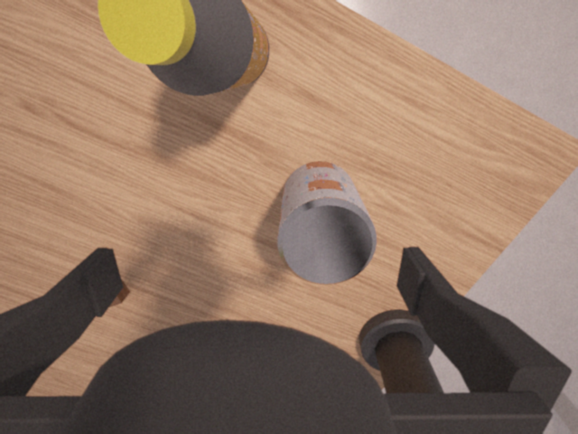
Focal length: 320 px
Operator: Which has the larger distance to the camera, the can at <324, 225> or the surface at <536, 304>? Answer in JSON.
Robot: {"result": "surface at <536, 304>"}
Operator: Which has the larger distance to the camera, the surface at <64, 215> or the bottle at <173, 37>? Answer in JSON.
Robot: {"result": "surface at <64, 215>"}
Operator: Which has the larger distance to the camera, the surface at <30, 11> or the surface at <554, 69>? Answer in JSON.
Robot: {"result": "surface at <554, 69>"}
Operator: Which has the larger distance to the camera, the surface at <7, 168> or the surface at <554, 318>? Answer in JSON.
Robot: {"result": "surface at <554, 318>"}
